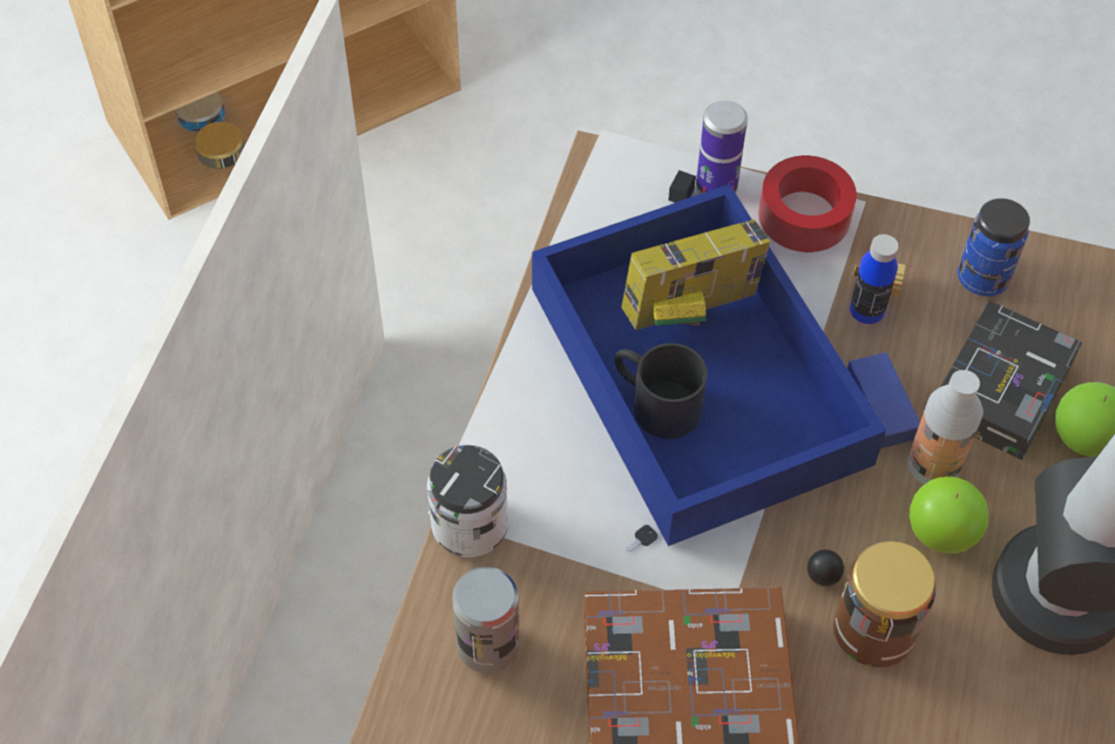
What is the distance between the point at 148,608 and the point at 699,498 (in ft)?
2.206

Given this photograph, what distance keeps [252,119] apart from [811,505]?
1.526 metres

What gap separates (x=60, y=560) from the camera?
5.630 feet

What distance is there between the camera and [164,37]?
280.5 cm

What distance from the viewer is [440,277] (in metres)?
2.850

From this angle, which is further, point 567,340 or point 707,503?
point 567,340

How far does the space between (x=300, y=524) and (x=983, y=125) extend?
141.7cm

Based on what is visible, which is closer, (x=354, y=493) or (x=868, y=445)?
(x=868, y=445)

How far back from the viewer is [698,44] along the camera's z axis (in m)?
3.150

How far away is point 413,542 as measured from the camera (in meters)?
2.575

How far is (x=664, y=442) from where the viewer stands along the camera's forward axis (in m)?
1.937

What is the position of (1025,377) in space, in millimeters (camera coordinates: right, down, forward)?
(534, 6, 1941)

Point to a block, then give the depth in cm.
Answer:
(681, 186), 211.1 cm

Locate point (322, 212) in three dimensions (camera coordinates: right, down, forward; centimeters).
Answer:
(-31.5, -21.5, 228.7)

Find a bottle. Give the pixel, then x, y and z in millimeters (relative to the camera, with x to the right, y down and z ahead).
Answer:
(875, 280), at (366, -105, 1963)

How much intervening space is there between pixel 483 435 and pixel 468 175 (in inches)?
43.76

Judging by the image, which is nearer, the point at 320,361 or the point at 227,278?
the point at 227,278

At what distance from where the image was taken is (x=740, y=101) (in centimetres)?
307.3

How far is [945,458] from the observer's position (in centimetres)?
185.8
